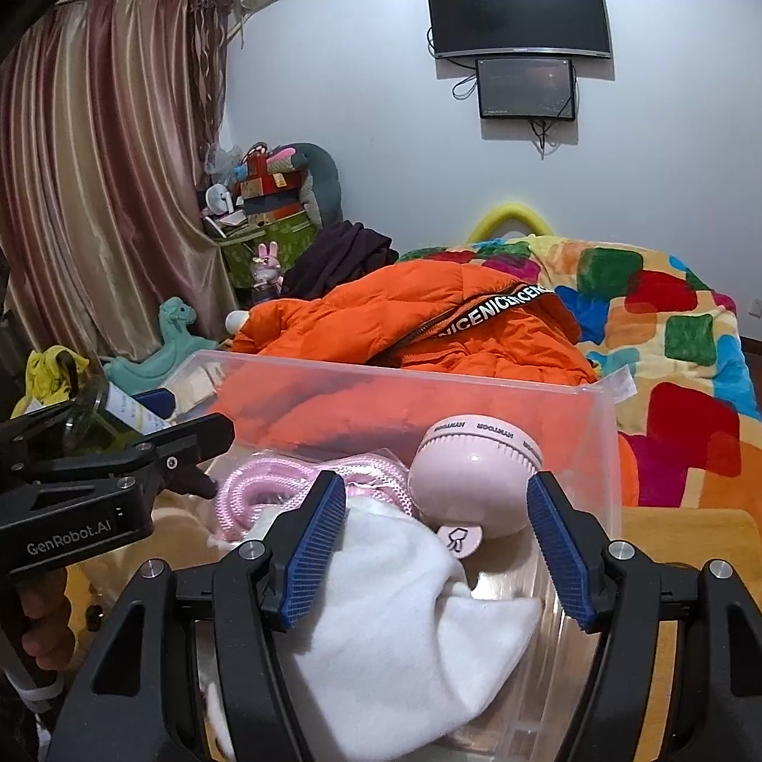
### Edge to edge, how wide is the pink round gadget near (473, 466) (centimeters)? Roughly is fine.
6 cm

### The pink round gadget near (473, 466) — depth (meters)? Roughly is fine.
0.14 m

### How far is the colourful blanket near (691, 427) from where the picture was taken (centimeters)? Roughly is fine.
40 cm

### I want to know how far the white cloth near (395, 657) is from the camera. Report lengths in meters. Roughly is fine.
0.08 m

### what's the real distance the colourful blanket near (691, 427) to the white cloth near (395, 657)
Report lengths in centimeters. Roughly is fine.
49 cm

